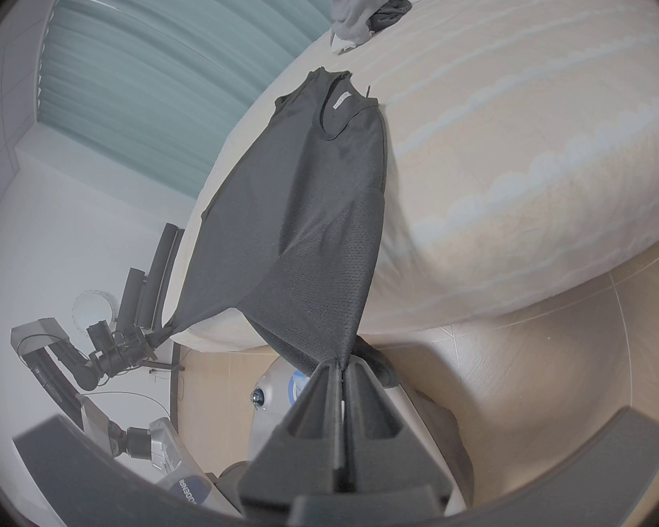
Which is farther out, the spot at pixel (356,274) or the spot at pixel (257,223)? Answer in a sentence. The more distant is the spot at pixel (257,223).
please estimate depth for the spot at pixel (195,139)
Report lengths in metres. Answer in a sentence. The spot at pixel (195,139) sits about 1.640 meters away.
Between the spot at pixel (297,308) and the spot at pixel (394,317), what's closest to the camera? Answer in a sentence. The spot at pixel (297,308) is in front.
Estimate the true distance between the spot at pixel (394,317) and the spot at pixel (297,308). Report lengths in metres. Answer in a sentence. I get 0.112 meters.
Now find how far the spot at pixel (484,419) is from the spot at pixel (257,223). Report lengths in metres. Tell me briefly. About 0.579 meters.
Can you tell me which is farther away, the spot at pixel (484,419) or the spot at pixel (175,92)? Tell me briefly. Farther: the spot at pixel (175,92)
